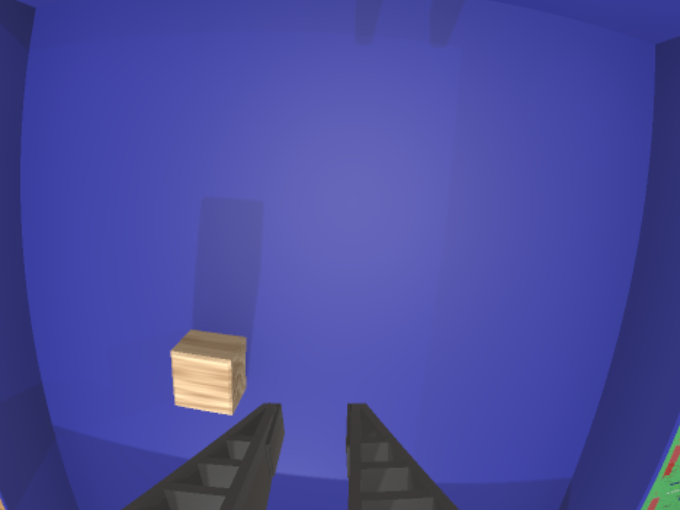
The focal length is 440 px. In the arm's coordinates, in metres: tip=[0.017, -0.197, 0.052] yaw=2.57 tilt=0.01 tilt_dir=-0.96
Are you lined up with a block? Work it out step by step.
Block: pixel (209, 371)
Spot straight below the gripper: (327, 349)
Offset right in the image ≈ -0.038 m
Offset up in the image ≈ 0.002 m
Image right, in the arm's axes = (cos(yaw), sin(yaw)) = (cos(2.57), sin(2.57)) = (-0.841, 0.541)
Image up, in the arm's axes = (-sin(yaw), cos(yaw)) = (-0.541, -0.841)
Move = offset right × image right + offset up × image up = -0.038 × (-0.841, 0.541) + 0.002 × (-0.541, -0.841) = (0.031, -0.022) m
New position = tip + move = (0.017, -0.197) + (0.031, -0.022) = (0.048, -0.219) m
Length of the move = √(0.031² + (-0.022)²) = 0.038 m
Lined up (within 0.02 m)? 0.038 ≥ 0.02, so no
